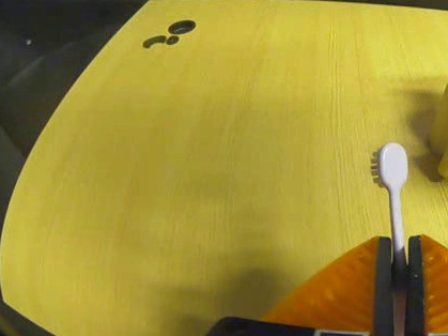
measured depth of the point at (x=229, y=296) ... 315 mm.
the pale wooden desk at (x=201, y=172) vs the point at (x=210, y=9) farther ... The point at (x=210, y=9).
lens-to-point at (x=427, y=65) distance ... 454 mm.
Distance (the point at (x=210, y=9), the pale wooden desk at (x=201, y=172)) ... 423 mm.
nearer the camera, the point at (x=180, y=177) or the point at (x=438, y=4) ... The point at (x=180, y=177).
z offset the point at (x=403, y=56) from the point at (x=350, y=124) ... 67 mm.
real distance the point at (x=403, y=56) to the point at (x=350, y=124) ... 206 mm.
